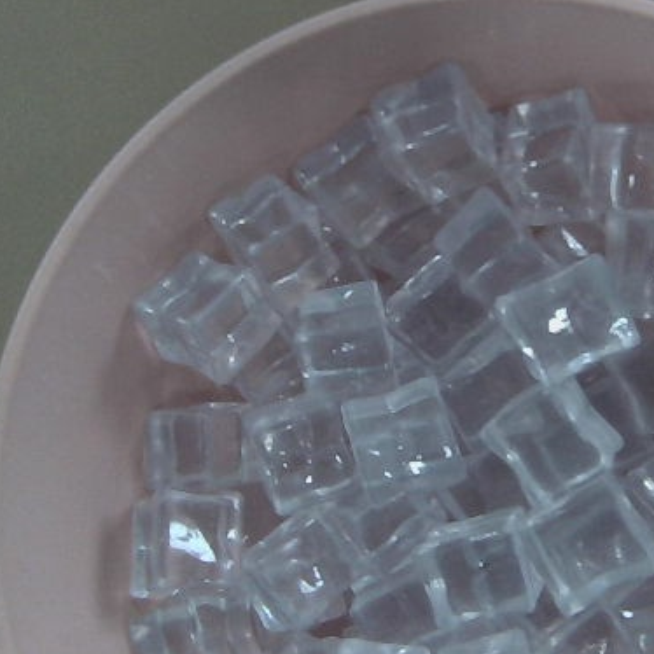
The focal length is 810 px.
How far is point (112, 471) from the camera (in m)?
0.191
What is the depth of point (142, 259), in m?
0.180
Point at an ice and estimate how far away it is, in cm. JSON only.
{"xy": [205, 319], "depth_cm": 18.7}
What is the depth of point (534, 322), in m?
0.182
